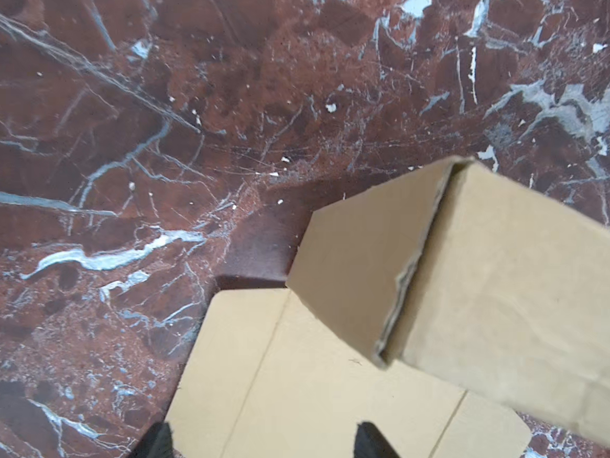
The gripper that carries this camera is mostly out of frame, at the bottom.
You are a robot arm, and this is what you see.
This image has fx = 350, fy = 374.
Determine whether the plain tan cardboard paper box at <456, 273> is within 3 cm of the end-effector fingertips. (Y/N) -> N.
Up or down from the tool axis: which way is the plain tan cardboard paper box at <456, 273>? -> Up.
